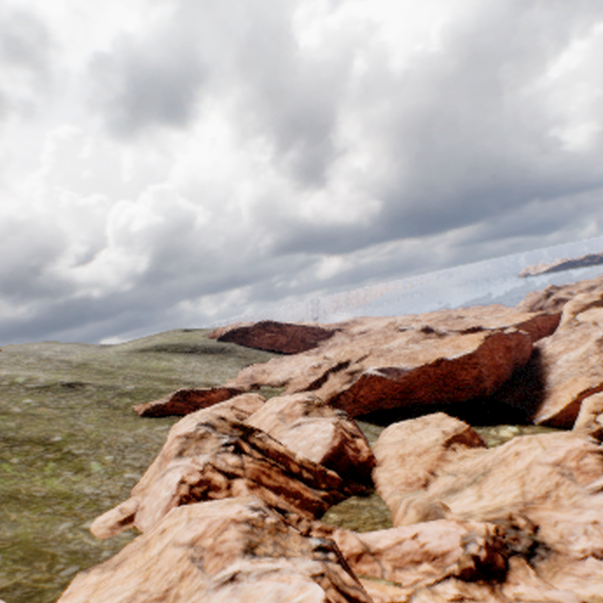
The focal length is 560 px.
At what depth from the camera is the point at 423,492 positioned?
40.7 metres

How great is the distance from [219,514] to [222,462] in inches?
439

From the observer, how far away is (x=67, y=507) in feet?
120

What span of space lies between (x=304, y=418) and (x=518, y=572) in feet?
82.1

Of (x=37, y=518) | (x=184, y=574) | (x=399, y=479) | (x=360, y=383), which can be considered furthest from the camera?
(x=360, y=383)

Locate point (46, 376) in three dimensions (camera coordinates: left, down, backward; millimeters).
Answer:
(35510, 10796, -74181)

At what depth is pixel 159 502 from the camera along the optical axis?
34216 mm

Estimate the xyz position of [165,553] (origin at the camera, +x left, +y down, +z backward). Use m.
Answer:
(6.60, 12.27, -25.01)

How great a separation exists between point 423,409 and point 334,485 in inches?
1283

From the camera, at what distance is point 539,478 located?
4021 centimetres

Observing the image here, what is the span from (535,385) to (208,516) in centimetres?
6400

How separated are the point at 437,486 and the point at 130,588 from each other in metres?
28.9

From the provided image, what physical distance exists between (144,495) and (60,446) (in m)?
15.3

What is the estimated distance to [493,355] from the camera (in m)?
79.4

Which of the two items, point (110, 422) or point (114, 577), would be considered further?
point (110, 422)

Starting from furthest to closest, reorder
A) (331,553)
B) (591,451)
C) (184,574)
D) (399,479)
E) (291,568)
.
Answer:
(399,479) → (591,451) → (331,553) → (184,574) → (291,568)

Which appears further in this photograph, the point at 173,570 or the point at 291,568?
the point at 173,570

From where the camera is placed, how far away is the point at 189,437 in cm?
4059

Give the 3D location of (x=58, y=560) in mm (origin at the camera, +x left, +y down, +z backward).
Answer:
(14045, 15011, -29280)

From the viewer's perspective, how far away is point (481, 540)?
32366mm

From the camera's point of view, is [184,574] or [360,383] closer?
[184,574]

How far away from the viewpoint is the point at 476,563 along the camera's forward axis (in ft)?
103

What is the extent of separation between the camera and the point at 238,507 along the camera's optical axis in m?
27.2
